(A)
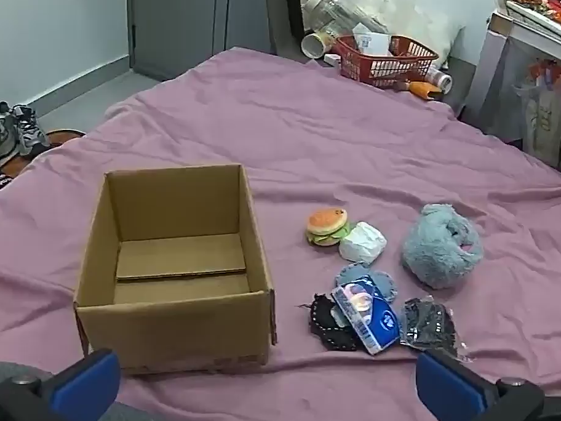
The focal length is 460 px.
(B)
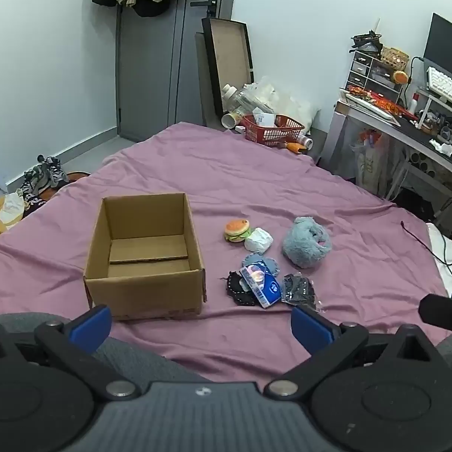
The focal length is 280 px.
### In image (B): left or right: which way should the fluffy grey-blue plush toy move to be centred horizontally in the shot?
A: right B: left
B

